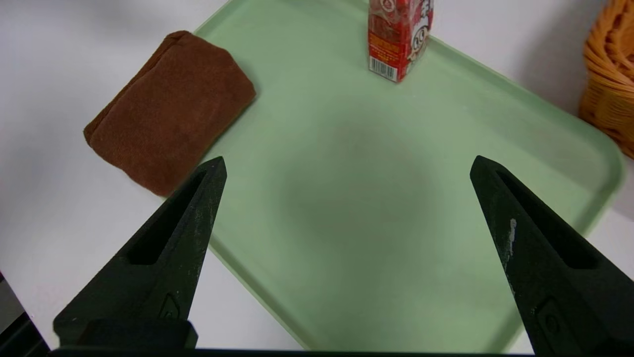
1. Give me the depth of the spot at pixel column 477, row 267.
23.5 cm.
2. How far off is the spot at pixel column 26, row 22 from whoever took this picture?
38.3 cm.
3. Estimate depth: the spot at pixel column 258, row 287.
24.9 cm.
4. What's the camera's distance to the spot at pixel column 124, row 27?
36.2 cm.
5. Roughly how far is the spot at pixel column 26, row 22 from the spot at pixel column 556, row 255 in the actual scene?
55.1 cm.
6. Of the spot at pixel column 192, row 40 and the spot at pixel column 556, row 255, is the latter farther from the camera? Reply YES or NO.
NO.
